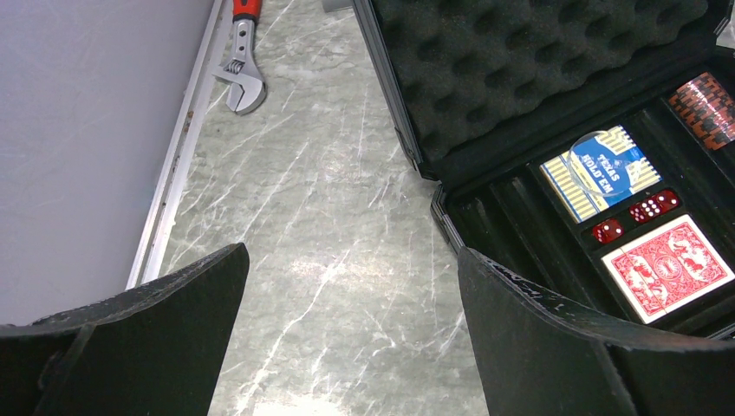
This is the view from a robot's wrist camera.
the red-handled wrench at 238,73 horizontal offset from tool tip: 14.9 centimetres left
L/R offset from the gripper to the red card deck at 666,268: 27.3 centimetres right
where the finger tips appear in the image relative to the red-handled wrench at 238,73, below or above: below
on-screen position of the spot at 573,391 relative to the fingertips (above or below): below
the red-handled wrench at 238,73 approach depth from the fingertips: 32.4 centimetres
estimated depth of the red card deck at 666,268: 32.9 centimetres
